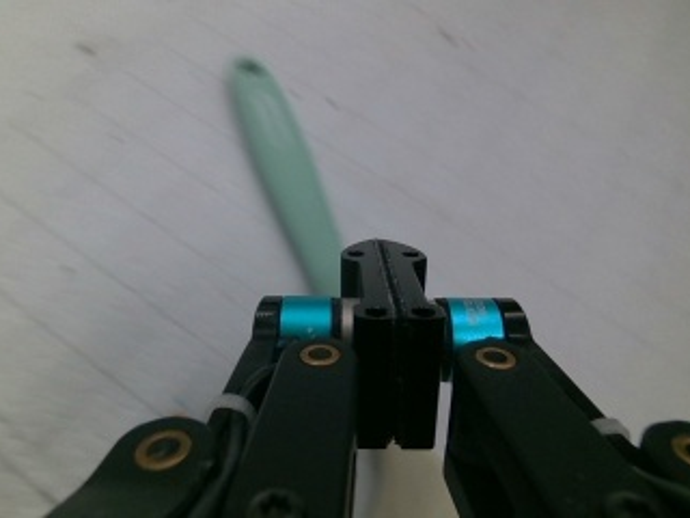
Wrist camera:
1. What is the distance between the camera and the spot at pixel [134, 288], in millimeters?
Maybe 123mm.
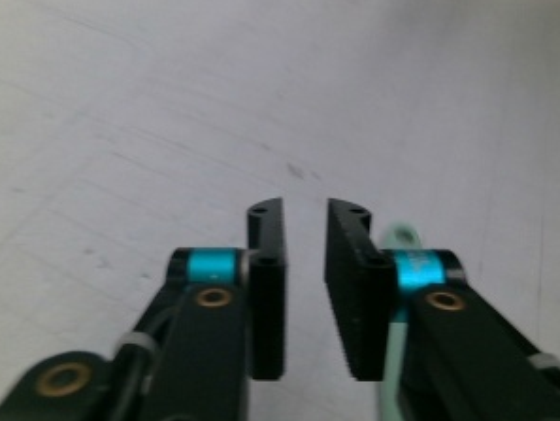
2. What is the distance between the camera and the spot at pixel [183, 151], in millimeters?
Maybe 195mm.
